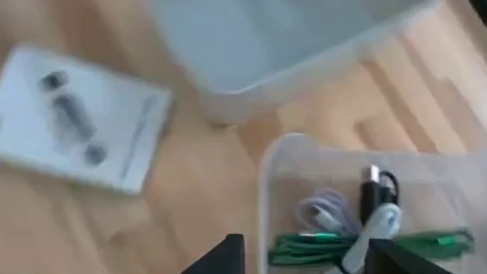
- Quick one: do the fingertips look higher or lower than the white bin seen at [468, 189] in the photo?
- Lower
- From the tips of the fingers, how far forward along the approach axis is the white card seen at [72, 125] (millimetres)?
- 170 mm
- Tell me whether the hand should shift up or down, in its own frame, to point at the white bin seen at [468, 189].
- Down
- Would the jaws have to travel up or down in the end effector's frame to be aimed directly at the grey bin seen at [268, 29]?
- Up
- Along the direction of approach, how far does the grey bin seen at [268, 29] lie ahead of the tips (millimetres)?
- 256 mm
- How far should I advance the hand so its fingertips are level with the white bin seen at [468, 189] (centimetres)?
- 21.3 cm
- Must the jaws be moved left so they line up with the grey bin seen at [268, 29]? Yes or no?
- Yes
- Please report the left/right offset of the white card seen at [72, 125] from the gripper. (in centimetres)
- 15.3 cm to the left
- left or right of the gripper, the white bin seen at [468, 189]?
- Right
